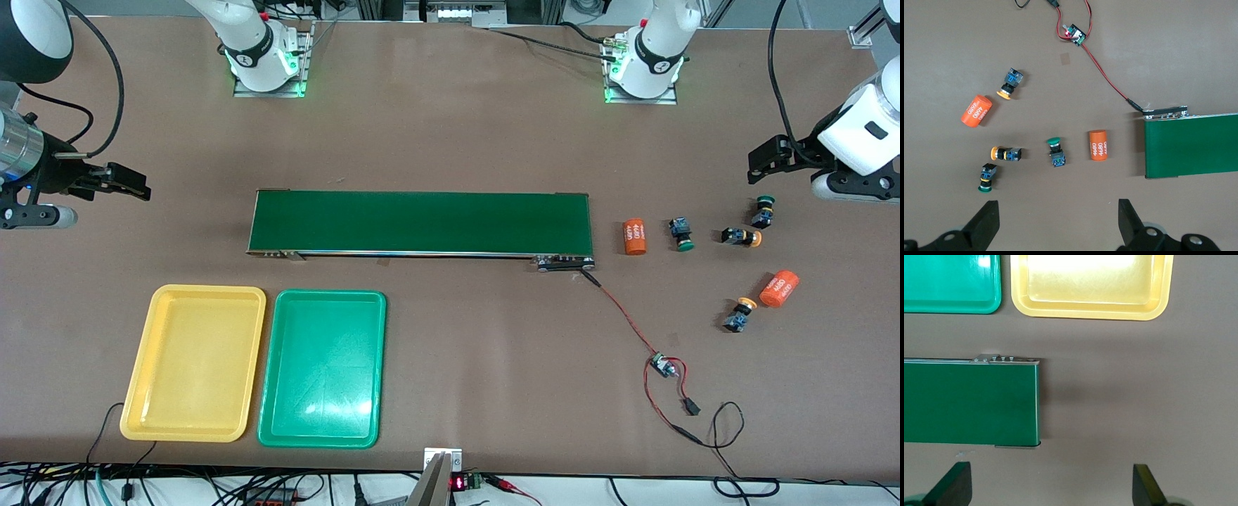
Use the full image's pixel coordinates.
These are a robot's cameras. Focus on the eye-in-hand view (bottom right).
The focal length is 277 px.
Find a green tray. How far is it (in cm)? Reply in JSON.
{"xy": [929, 306], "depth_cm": 48.2}
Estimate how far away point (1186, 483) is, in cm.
58.5
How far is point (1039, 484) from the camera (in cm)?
59.7
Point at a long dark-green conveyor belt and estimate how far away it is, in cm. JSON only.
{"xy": [939, 402], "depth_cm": 47.6}
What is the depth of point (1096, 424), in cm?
55.5
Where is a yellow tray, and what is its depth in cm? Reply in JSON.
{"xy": [1088, 311], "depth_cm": 47.7}
